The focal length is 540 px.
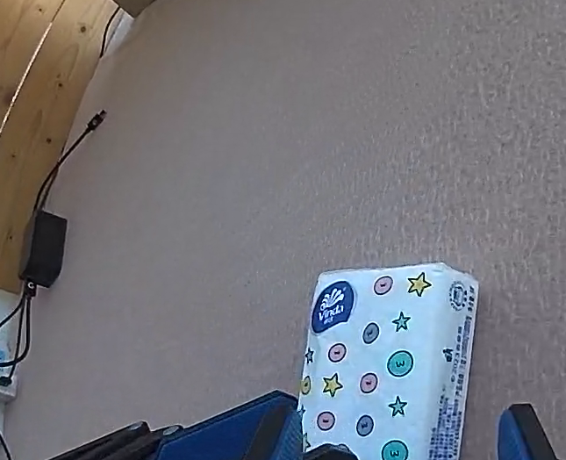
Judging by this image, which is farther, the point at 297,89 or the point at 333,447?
the point at 297,89

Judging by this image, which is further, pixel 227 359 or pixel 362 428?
pixel 227 359

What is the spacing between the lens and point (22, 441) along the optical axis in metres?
0.48

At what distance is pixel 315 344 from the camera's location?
17.3 centimetres

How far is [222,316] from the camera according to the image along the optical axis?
0.27 meters

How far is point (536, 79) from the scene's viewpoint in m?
0.17

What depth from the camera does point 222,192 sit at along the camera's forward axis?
1.012 ft

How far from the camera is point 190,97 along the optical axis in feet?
1.30

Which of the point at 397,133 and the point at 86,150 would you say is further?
the point at 86,150

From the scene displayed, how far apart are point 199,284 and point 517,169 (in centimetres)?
18.3

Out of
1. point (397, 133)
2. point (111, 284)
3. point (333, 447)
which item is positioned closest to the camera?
point (333, 447)

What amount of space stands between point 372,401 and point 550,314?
59 millimetres

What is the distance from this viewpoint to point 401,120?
0.718 ft

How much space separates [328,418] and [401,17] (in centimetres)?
18.7

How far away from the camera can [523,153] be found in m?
0.17

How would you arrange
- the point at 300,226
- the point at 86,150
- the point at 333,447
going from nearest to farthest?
the point at 333,447 < the point at 300,226 < the point at 86,150

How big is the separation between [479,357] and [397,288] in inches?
1.36

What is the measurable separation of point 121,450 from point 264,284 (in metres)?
0.10

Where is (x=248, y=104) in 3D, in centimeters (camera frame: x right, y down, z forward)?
(-2.2, -7.6, 32.2)

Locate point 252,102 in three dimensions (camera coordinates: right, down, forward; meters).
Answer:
(-0.020, -0.076, 0.319)

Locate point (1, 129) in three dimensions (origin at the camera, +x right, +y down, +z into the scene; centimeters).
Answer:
(-36.5, -13.2, 61.9)

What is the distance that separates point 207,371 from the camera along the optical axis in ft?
0.86

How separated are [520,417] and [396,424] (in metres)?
0.05
